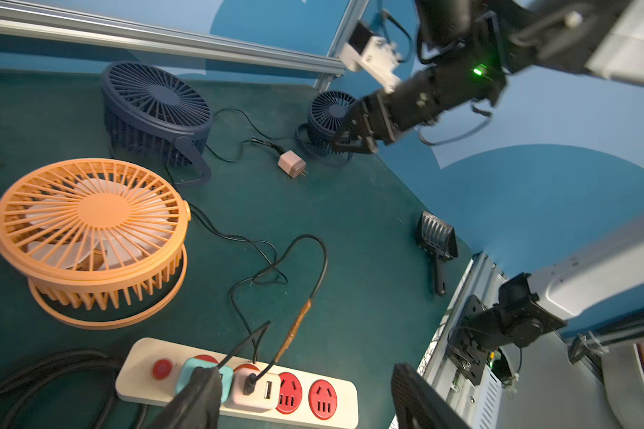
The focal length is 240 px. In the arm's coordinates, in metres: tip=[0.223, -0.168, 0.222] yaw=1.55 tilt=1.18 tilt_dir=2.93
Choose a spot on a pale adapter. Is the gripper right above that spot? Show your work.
Pale adapter: pixel (262, 390)
Spot straight below the gripper: (231, 400)
Gap right in the image: about 0.027 m
Gap up in the image: about 0.009 m
Image right, in the arm's axes = (cos(yaw), sin(yaw)) = (cos(1.55), sin(1.55)) = (0.021, 1.000)
Image up, in the arm's axes = (-sin(yaw), cos(yaw)) = (-1.000, 0.021)
Move = gap right * image right + gap up * image up = 0.027 * (0.021, 1.000) + 0.009 * (-1.000, 0.021) = (-0.008, 0.027) m
Goal = tip + move = (0.223, -0.168) + (-0.008, 0.027) = (0.215, -0.141) m
Distance to move = sqrt((-0.008)^2 + 0.027^2) = 0.028 m
Lined up (within 0.02 m)? 0.028 >= 0.02, so no
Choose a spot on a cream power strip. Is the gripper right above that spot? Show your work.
Cream power strip: pixel (335, 399)
Spot straight below the gripper: (231, 400)
Gap right in the image: about 0.122 m
Gap up in the image: about 0.009 m
Image right, in the arm's axes = (cos(yaw), sin(yaw)) = (cos(1.55), sin(1.55)) = (0.021, 1.000)
Image up, in the arm's axes = (-sin(yaw), cos(yaw)) = (-1.000, 0.021)
Move = gap right * image right + gap up * image up = 0.122 * (0.021, 1.000) + 0.009 * (-1.000, 0.021) = (-0.006, 0.122) m
Goal = tip + move = (0.223, -0.168) + (-0.006, 0.122) = (0.217, -0.046) m
Distance to move = sqrt((-0.006)^2 + 0.122^2) = 0.122 m
Lined up (within 0.02 m)? 0.122 >= 0.02, so no
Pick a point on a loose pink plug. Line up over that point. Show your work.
Loose pink plug: pixel (292, 164)
Spot straight below the gripper: (231, 400)
Gap right in the image: about 0.055 m
Gap up in the image: about 0.364 m
Image right, in the arm's axes = (cos(yaw), sin(yaw)) = (cos(1.55), sin(1.55)) = (0.021, 1.000)
Image up, in the arm's axes = (-sin(yaw), cos(yaw)) = (-1.000, 0.021)
Move = gap right * image right + gap up * image up = 0.055 * (0.021, 1.000) + 0.364 * (-1.000, 0.021) = (-0.363, 0.063) m
Goal = tip + move = (0.223, -0.168) + (-0.363, 0.063) = (-0.140, -0.105) m
Distance to move = sqrt((-0.363)^2 + 0.063^2) = 0.368 m
Lined up to begin with (within 0.02 m)? 0.368 >= 0.02, so no
